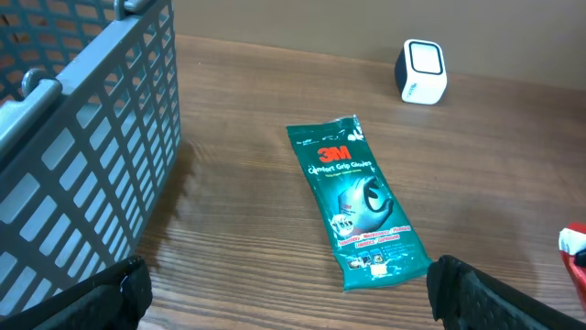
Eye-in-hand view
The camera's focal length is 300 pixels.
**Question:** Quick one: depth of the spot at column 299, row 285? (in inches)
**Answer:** 14.8 inches or so.

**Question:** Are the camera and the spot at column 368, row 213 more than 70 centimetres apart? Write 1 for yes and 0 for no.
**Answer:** 0

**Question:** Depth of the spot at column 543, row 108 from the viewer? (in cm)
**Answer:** Roughly 70.4 centimetres from the viewpoint.

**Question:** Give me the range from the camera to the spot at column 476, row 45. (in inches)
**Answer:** 27.5 inches from the camera.

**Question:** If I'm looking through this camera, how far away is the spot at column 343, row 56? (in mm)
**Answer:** About 727 millimetres from the camera.

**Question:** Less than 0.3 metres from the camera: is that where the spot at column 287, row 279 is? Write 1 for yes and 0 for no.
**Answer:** 0

